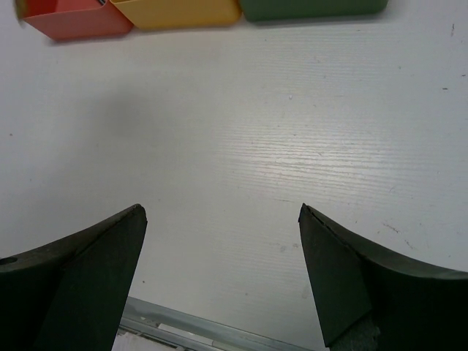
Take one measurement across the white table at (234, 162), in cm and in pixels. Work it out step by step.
Physical span ≈ 39.3 cm
Opposite edges: (234, 25), (234, 326)
Apparent span = 326 − 25 = 301 px
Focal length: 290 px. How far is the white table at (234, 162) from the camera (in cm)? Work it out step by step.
Depth = focal length × physical span ÷ apparent span = 290 × 39.3 ÷ 301 = 37.9 cm
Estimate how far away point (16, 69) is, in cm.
53.0
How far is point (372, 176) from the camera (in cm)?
31.4
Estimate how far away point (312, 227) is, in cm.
12.6
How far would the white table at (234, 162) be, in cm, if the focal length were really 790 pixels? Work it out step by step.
Depth = focal length × physical span ÷ apparent span = 790 × 39.3 ÷ 301 = 103.1 cm
